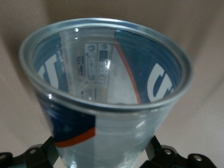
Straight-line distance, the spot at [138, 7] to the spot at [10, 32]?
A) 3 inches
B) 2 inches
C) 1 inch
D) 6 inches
A

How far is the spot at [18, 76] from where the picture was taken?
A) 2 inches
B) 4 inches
B

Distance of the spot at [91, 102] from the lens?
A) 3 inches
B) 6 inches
A

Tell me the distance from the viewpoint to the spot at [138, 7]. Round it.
4 inches

